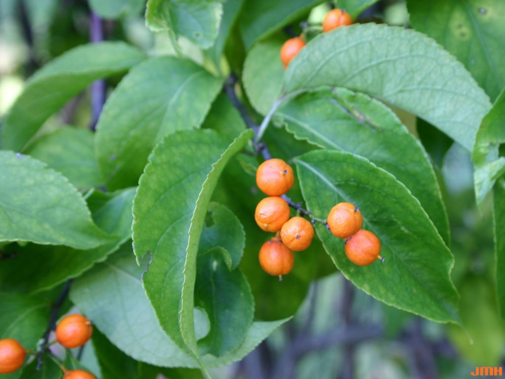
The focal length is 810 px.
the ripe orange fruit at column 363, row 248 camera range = 16.0 cm.
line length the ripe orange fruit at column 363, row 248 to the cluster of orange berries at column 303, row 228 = 1.3 cm.
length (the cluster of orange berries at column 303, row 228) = 2.8 cm.
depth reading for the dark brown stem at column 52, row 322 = 19.5 cm.
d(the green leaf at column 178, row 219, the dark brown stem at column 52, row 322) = 5.1 cm.
